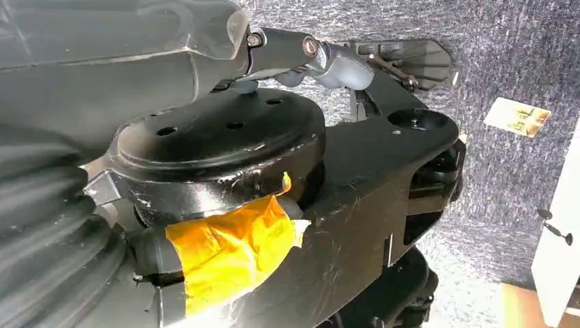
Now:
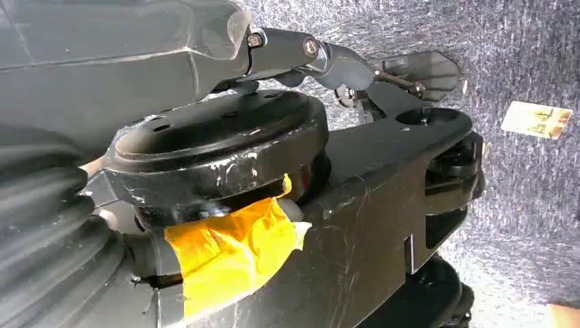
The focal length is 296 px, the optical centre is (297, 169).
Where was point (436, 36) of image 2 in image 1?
[433, 24]
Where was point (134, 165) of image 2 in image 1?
[139, 170]
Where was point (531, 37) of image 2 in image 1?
[525, 36]
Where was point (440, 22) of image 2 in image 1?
[440, 10]
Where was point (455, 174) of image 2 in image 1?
[437, 179]
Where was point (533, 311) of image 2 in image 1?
[487, 288]
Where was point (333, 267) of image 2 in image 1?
[320, 266]
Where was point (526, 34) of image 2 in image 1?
[520, 32]
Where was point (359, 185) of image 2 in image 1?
[350, 195]
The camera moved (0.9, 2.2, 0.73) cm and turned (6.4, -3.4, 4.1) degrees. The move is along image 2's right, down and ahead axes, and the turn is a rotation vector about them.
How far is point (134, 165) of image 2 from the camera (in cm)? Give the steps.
Same point in image 1: (139, 170)
Lens distortion: small
With the camera's turn undone = (139, 170) rotated by (-6.4, 3.4, -4.1) degrees = (161, 213)
Shift in y = 213 − 165 = 48 px
Pixels from centre = 213 − 169 = 44 px
Depth = (focal length × move down − pixels from centre × move ahead) / shift = (296 × 2.2 − 44 × 0.73) / 48 = (651.2 − 32.12) / 48 = 619.08 / 48 = 12.9 cm
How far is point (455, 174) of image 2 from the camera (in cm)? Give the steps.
Same point in image 1: (437, 179)
Lens distortion: small
With the camera's turn undone = (437, 179) rotated by (-6.4, 3.4, -4.1) degrees = (462, 202)
Shift in y = 202 − 174 = 28 px
Pixels from centre = 202 − 169 = 33 px
Depth = (focal length × move down − pixels from centre × move ahead) / shift = (296 × 2.2 − 33 × 0.73) / 28 = (651.2 − 24.09) / 28 = 627.11 / 28 = 22.4 cm
